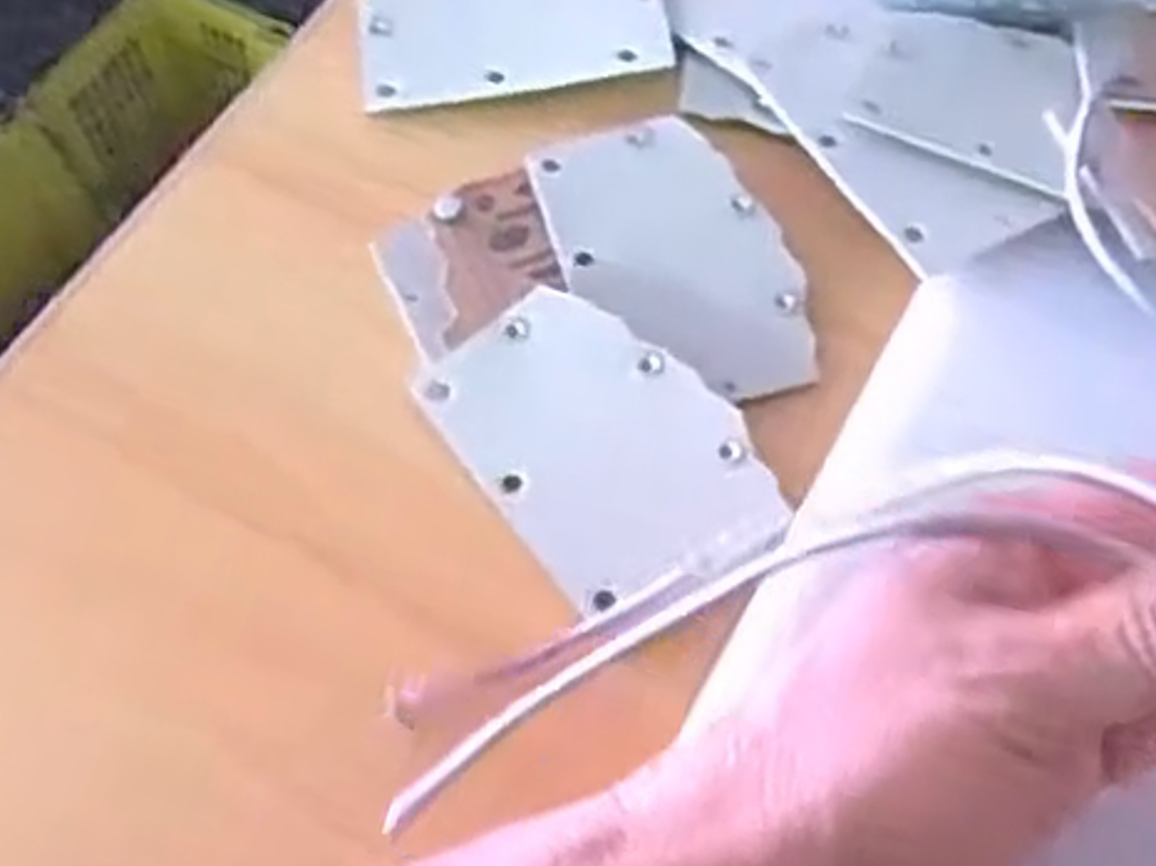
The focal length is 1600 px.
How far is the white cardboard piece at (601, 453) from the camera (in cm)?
37.2
